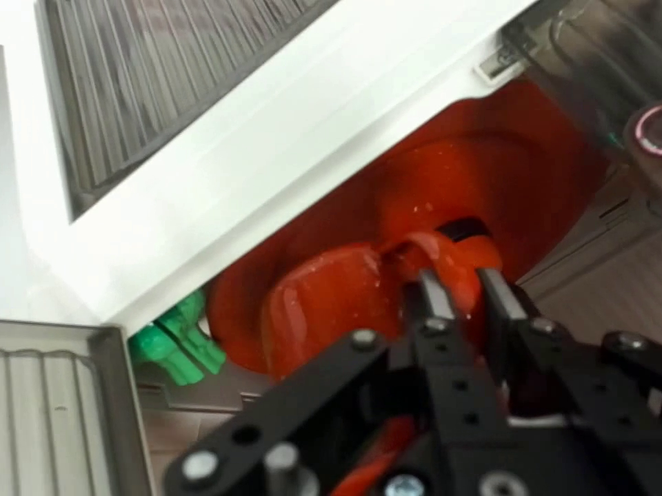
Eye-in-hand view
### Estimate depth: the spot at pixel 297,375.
108 mm

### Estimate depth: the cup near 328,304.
174 mm

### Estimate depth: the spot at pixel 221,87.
235 mm

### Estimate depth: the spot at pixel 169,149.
237 mm

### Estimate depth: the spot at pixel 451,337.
122 mm

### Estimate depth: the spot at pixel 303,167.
197 mm

